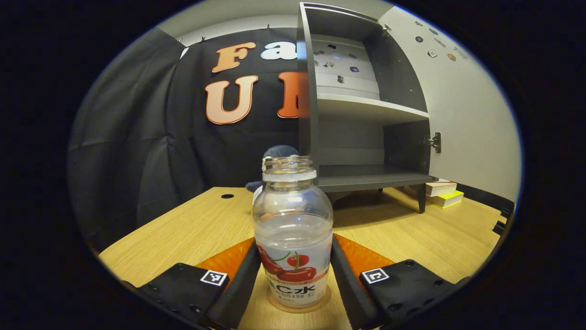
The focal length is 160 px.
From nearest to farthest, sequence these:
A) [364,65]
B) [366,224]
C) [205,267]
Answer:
[205,267] → [366,224] → [364,65]

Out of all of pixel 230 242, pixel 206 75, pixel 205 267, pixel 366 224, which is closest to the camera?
pixel 205 267

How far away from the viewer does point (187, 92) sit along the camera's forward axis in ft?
2.377

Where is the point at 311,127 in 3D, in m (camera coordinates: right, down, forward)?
(0.035, -0.082, 0.285)

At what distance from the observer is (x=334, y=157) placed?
0.588 m

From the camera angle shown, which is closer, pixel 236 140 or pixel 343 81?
pixel 343 81

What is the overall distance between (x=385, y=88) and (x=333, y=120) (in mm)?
323

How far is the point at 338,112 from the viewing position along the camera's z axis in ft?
1.293

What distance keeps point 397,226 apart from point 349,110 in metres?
0.376

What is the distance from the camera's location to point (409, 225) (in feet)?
0.950

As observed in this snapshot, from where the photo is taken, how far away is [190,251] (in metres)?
0.220

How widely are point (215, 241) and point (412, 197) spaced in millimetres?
731

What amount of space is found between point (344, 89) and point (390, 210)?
0.587 metres

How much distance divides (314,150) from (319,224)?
0.211m

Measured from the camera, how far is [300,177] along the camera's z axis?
0.335 ft

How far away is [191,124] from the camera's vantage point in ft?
2.561

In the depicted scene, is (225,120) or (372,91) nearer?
(372,91)

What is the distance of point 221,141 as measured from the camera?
78.0 cm

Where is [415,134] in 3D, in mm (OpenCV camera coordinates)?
(403, -117, 373)

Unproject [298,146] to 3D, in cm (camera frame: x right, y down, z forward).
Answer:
(2.7, -11.0, 78.0)

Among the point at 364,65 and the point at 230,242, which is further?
the point at 364,65

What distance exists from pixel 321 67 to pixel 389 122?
1.373ft

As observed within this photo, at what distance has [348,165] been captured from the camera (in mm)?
576
